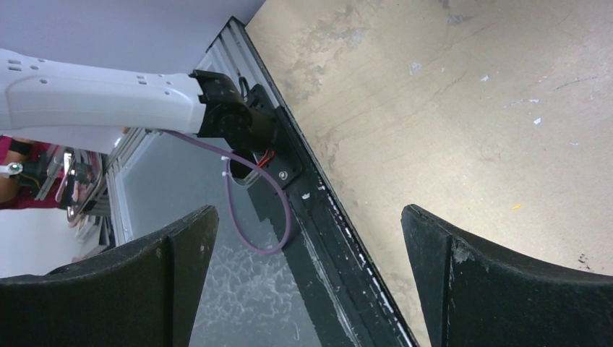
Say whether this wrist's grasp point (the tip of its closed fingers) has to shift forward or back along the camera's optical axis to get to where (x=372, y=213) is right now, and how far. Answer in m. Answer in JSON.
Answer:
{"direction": "forward", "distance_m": 0.246}

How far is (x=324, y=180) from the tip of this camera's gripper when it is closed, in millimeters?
306

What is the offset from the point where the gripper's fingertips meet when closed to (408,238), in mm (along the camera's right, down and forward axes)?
(45, 12, -9)

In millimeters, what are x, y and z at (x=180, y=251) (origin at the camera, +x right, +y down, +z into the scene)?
(-46, 26, 108)

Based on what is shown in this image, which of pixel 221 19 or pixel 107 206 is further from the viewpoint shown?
pixel 107 206

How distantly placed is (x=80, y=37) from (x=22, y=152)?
1.112 m

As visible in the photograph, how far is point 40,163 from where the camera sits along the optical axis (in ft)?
4.419

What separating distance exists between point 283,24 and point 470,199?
427 millimetres

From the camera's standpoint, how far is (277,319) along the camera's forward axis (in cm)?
45.2

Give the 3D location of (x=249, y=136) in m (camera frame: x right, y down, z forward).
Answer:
(-0.089, -0.059, 0.446)

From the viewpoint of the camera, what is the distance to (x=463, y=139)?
34.4cm

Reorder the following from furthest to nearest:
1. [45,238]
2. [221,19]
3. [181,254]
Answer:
[45,238] → [221,19] → [181,254]

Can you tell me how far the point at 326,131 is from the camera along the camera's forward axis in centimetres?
45.9

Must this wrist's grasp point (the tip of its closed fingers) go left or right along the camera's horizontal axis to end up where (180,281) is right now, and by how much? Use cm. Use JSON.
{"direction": "left", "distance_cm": 4.5}

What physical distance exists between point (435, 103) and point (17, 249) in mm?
2942

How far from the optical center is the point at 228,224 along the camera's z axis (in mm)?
544

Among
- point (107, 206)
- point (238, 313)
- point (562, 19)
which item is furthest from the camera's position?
point (107, 206)

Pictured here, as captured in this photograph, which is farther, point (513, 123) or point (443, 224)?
point (513, 123)

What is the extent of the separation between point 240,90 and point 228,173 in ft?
0.522

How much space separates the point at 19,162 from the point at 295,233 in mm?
1460

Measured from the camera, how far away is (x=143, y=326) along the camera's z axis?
8.5 centimetres

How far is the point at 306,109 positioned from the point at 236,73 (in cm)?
20.4

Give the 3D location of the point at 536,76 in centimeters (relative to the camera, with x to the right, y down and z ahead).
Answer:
(22.7, -10.2, 31.1)

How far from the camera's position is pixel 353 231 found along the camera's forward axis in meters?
0.415

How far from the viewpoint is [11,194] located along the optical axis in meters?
1.343

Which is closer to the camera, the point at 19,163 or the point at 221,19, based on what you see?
the point at 221,19

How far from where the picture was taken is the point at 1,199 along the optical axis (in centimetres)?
134.5
